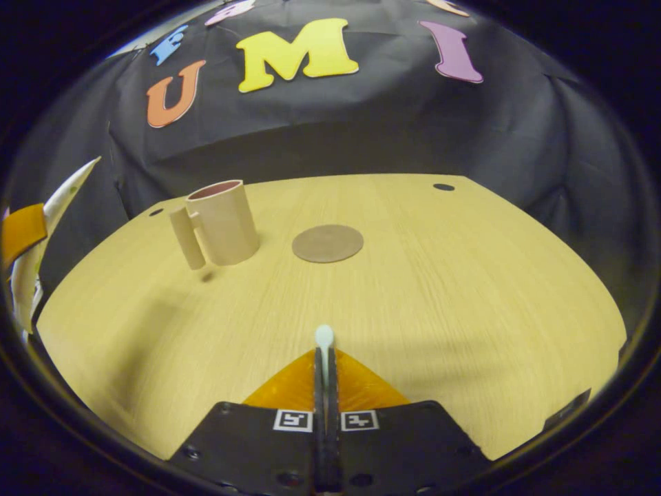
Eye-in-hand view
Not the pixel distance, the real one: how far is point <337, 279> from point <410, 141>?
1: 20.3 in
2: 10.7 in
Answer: 1
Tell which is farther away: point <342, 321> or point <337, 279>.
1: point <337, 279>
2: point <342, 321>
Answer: 1
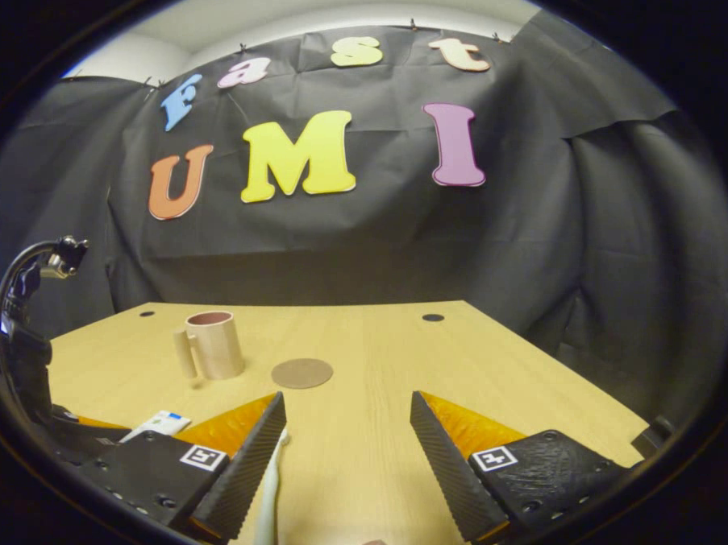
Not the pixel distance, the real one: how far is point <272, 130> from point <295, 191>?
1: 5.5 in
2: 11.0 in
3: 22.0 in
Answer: 2
